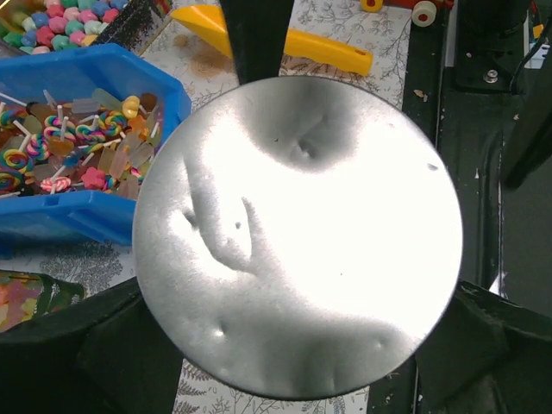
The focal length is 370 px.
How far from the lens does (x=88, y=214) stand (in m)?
0.300

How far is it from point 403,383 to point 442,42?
0.370 metres

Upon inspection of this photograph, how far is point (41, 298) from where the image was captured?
324 millimetres

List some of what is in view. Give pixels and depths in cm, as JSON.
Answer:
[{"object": "yellow scoop", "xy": [319, 50], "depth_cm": 40.2}, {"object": "blue bin", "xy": [34, 226], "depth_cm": 32.9}, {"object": "candies", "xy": [34, 155], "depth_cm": 36.9}]

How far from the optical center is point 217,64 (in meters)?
0.456

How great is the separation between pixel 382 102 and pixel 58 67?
13.64 inches

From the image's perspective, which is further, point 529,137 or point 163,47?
point 163,47

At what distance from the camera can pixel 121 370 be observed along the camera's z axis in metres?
0.087

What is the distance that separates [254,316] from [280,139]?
45mm

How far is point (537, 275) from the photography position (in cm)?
30.2

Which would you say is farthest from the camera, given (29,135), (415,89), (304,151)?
(415,89)

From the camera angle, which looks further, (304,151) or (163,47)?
(163,47)

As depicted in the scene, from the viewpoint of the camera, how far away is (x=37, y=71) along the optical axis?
1.149ft

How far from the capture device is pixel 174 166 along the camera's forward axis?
9.7cm

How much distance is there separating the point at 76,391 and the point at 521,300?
33.8 cm

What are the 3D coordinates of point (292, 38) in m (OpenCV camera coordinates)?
(0.019, -0.183, 0.403)

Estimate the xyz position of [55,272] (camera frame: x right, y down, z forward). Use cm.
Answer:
(-22.1, 6.6, 38.9)

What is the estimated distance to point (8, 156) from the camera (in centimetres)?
36.0
